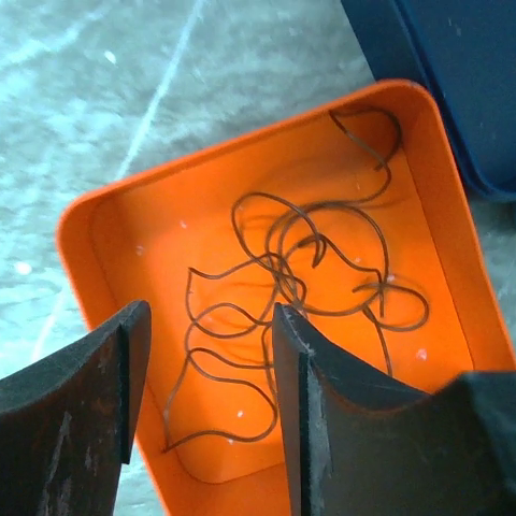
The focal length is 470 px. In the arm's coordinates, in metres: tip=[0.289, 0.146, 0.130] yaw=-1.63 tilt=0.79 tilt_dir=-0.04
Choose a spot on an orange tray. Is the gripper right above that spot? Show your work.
Orange tray: pixel (145, 228)
Spot straight below the gripper: (224, 271)
Error right in the picture ~ -0.046 m
Error up in the picture ~ 0.024 m
Picture right, in the arm's axes = (cos(yaw), sin(yaw)) = (cos(-1.63), sin(-1.63)) = (-0.059, -0.998)
Picture up, in the arm's axes = (-sin(yaw), cos(yaw)) = (0.998, -0.059)
Move = error right * picture right + error up * picture up = -0.046 * (-0.059, -0.998) + 0.024 * (0.998, -0.059) = (0.027, 0.044) m
Goal = tip + move = (0.289, 0.146) + (0.027, 0.044) = (0.316, 0.190) m
Distance to move = sqrt(0.027**2 + 0.044**2) = 0.052 m
Lined up (within 0.02 m)? 0.052 >= 0.02, so no
